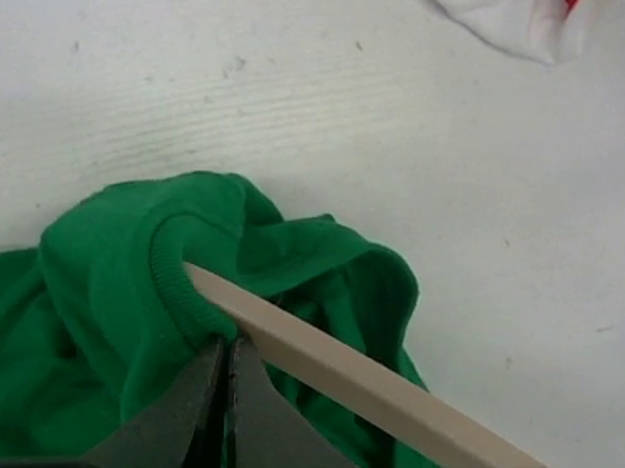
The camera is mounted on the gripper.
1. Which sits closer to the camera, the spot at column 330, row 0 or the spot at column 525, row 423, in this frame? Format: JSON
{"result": "spot at column 330, row 0"}
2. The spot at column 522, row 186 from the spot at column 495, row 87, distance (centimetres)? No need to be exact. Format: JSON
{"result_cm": 5}
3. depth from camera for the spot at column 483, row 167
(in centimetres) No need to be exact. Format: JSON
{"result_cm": 35}
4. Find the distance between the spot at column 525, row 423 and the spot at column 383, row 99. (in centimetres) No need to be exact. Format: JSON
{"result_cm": 20}
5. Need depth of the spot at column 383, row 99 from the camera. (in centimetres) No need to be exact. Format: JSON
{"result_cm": 33}
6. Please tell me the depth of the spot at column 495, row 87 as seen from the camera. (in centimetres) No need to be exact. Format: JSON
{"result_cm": 35}
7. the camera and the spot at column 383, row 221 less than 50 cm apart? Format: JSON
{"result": true}
